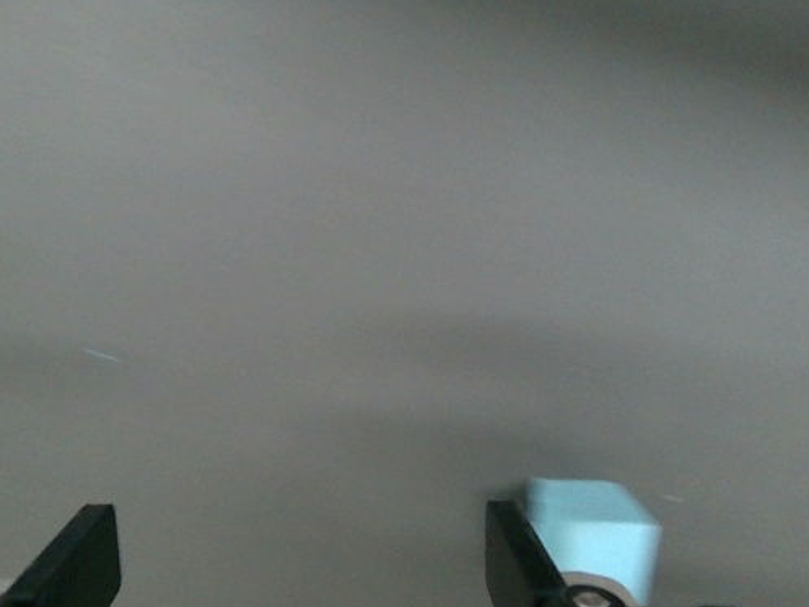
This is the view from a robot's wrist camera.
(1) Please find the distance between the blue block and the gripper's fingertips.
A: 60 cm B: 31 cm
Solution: B: 31 cm
